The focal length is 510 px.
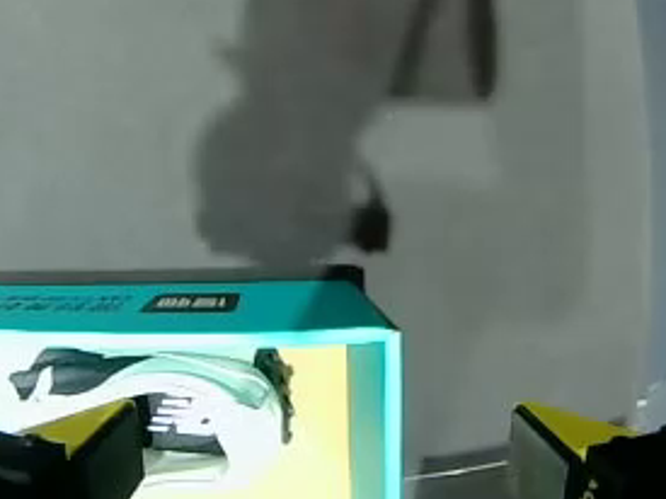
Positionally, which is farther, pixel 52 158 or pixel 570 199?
pixel 570 199

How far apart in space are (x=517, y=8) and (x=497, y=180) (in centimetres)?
14.8

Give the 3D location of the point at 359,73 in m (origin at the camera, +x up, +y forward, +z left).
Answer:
(0.130, 0.366, -0.019)

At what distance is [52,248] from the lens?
14.00 inches

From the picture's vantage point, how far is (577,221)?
1.304 ft

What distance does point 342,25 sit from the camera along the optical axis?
1.182ft

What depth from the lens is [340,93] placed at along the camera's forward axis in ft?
1.20

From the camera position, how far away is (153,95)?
0.35 m

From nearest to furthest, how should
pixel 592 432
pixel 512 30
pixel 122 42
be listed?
pixel 592 432 < pixel 122 42 < pixel 512 30

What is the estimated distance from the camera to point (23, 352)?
0.31 metres

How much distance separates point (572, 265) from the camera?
1.316 feet

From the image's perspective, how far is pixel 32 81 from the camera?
1.113 feet

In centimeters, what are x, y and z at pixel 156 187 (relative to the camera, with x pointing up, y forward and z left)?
(4.4, 36.0, 13.0)

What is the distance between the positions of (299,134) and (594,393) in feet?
1.15

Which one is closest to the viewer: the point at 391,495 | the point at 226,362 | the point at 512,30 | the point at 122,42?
the point at 391,495

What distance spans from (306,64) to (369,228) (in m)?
0.13

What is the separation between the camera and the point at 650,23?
1183 mm

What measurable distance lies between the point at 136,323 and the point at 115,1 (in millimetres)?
255

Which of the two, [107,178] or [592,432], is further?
[107,178]

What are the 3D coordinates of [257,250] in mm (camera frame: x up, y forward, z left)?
(-1, 372, 55)

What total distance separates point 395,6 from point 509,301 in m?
0.25

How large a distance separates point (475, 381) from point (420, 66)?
25.6 centimetres

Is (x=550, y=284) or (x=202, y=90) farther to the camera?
(x=550, y=284)
